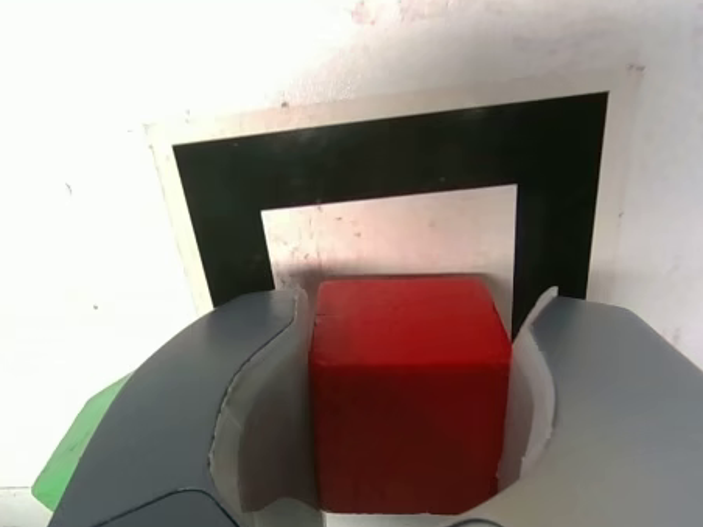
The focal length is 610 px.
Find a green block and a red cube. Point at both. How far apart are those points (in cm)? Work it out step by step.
Green block: at (56, 464), depth ≈ 16.2 cm
Red cube: at (409, 352), depth ≈ 12.1 cm
Offset across the image ≈ 9.3 cm
Depth offset = 16.2 - 12.1 = 4.1 cm
Distance = √(offset across the image² + depth offset²) = √(9.3² + 4.1²) = 10.2 cm
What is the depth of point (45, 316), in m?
0.175
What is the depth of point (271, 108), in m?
0.137
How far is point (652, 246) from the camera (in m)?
0.146
